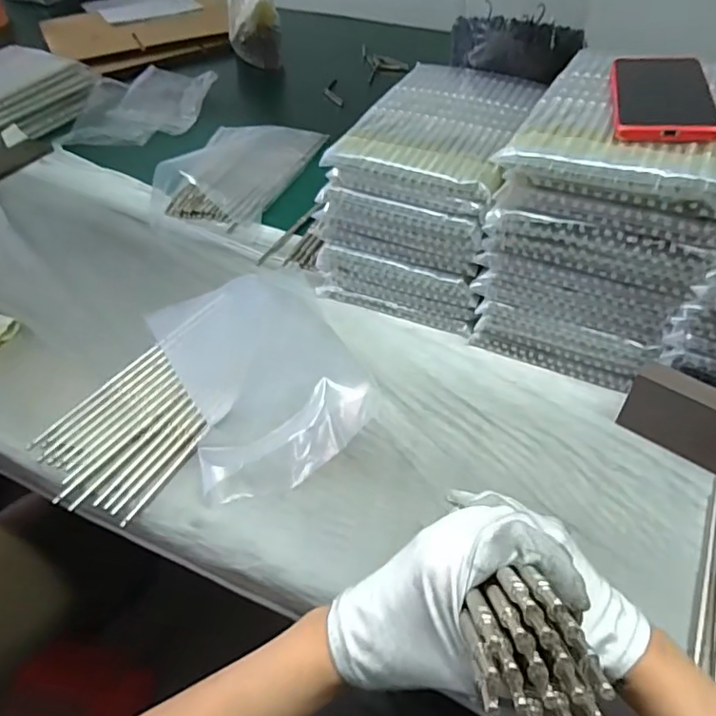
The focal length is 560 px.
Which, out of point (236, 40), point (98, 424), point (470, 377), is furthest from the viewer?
point (236, 40)

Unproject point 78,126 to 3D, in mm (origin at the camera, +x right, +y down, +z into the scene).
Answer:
(-480, -396, 989)

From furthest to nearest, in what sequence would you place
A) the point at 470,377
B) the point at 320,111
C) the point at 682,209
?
the point at 320,111 > the point at 470,377 > the point at 682,209

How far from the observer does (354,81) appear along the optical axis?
4.106 feet

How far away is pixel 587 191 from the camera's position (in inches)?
18.05

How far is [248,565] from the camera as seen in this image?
43.8 centimetres

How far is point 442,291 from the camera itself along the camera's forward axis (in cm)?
61.1

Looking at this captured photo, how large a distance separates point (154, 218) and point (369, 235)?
350 mm

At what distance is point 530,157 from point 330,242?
9.88 inches

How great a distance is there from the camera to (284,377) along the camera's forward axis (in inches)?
22.41

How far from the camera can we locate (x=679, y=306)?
0.478m

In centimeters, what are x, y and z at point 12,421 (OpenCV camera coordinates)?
(-32.9, 6.1, 54.2)

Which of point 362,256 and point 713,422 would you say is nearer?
point 713,422

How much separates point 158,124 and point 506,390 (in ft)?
2.591

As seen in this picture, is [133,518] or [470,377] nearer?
[133,518]

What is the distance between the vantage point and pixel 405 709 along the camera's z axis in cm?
43.1

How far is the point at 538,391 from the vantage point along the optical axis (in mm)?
570

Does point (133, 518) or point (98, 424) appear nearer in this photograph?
point (133, 518)

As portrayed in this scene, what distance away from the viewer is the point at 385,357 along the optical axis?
602 mm

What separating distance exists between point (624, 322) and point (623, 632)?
0.292m

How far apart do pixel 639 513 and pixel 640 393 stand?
0.356 ft

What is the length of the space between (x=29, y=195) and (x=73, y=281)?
10.35 inches

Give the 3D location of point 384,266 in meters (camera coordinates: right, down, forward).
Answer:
(0.030, -0.099, 0.622)
